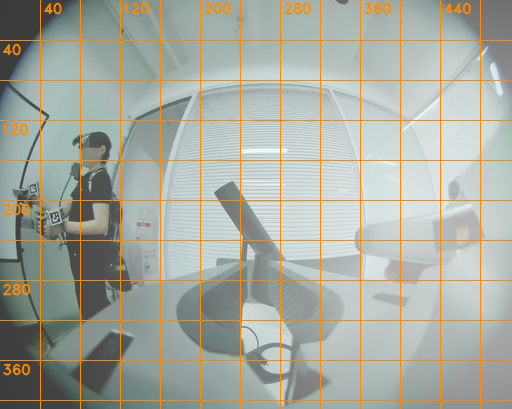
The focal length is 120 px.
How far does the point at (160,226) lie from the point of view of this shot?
approximately 612 millimetres
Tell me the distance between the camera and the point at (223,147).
approximately 697 millimetres
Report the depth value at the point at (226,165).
approximately 676 millimetres
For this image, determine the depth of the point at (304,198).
approximately 623 millimetres
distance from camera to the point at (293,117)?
approximately 713 millimetres
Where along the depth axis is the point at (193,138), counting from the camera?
approximately 722 millimetres
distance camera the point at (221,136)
approximately 713 millimetres
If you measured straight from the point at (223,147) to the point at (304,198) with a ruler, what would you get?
approximately 569 millimetres
